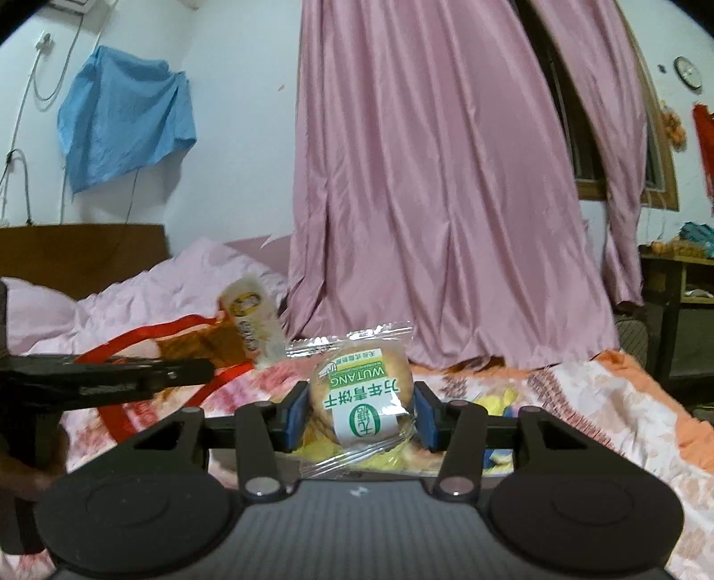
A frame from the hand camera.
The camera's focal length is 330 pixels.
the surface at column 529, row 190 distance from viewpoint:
950 mm
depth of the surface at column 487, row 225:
972 mm
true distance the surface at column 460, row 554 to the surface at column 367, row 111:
1287 mm
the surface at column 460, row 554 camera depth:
38 mm
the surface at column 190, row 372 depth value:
197 mm
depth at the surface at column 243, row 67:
1416 mm
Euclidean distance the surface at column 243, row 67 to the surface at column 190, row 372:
1956 mm
